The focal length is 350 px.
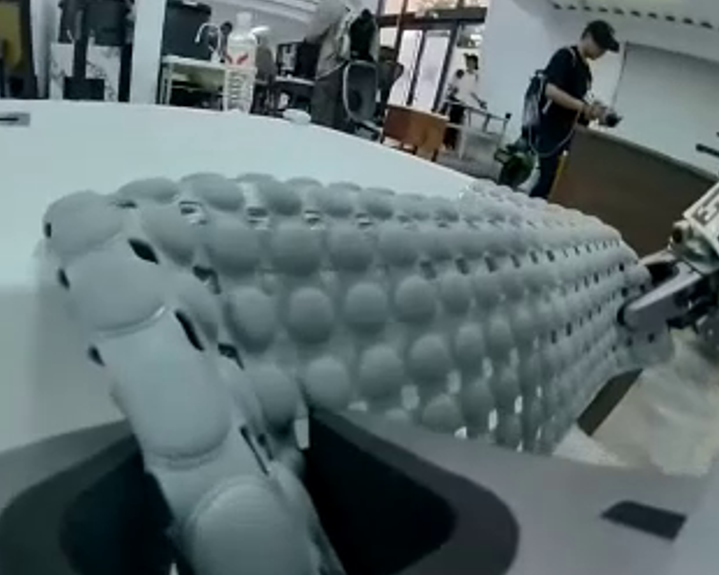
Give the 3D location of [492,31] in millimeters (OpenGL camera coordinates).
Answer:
(2336, 3831, -4796)

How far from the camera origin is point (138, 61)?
1.828 m

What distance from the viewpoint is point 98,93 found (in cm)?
152.8

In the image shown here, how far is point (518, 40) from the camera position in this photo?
4590 mm

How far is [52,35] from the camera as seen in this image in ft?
5.208

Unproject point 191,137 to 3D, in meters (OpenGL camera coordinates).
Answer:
(-0.310, 0.289, -0.577)

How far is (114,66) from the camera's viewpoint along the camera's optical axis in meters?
1.517

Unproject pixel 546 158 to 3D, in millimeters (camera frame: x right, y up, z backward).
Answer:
(1169, 735, -2073)

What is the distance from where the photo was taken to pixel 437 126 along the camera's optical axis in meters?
3.627

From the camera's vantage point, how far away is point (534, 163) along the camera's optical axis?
2160 mm

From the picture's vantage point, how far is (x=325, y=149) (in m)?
0.694

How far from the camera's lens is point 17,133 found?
0.379m
